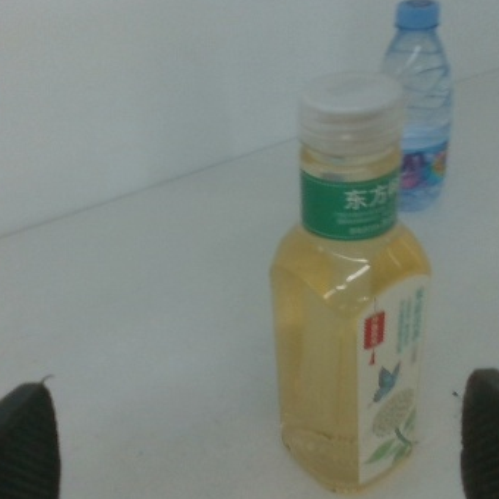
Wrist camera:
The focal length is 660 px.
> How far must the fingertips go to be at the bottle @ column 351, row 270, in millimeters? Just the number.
148
